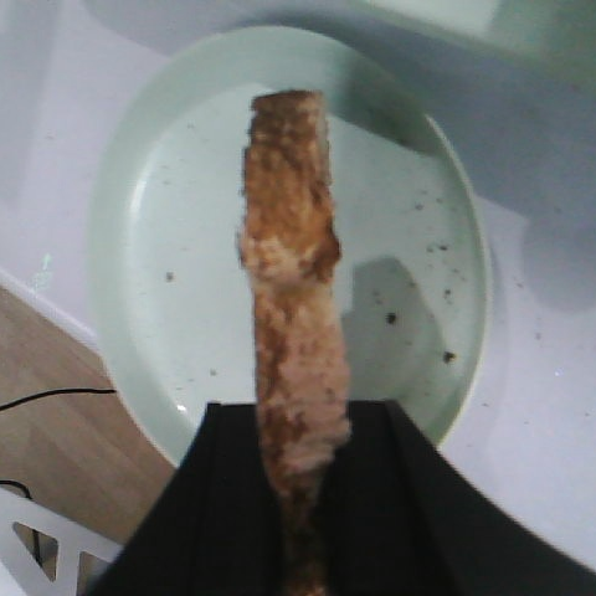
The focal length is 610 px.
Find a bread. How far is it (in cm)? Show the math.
Pixel: (288, 241)
Edges: (256, 347), (341, 339)
Apparent size = sqrt((341 - 256)**2 + (347 - 339)**2) = 85 px
True size ~ 1.5 cm
Distance = focal length * true size / apparent size = 610 * 1.5 / 85 = 10.8 cm
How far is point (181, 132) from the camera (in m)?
0.271
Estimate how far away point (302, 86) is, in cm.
23.7
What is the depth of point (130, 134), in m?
0.271
